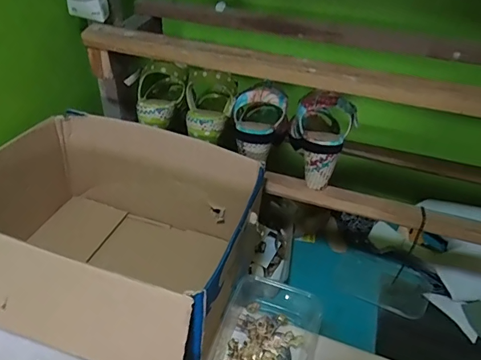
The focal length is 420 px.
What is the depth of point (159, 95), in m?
0.713
